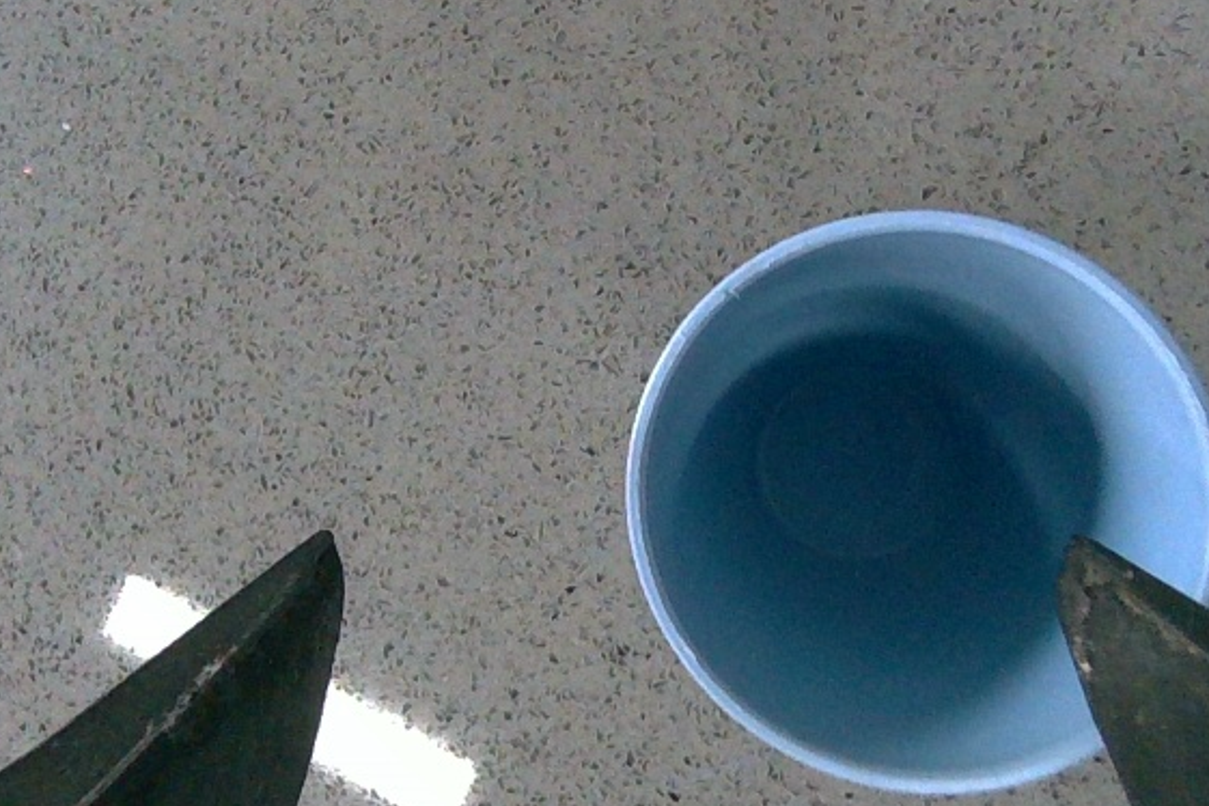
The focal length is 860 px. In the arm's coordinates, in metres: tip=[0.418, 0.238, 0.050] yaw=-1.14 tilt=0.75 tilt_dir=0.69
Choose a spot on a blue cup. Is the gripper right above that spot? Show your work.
Blue cup: at (891, 414)
Going straight down, the gripper lands at: (706, 562)
Gap right in the picture ≈ 0.036 m
Gap up in the picture ≈ 0.035 m
Picture right, in the arm's axes = (cos(yaw), sin(yaw)) = (cos(-1.14), sin(-1.14)) = (0.418, -0.909)
Picture up, in the arm's axes = (-sin(yaw), cos(yaw)) = (0.909, 0.418)
Move = gap right × picture right + gap up × picture up = 0.036 × (0.418, -0.909) + 0.035 × (0.909, 0.418) = (0.047, -0.018) m
New position = tip + move = (0.418, 0.238) + (0.047, -0.018) = (0.465, 0.220) m
Length of the move = √(0.047² + (-0.018)²) = 0.050 m
Lined up (within 0.02 m)? 0.050 ≥ 0.02, so no
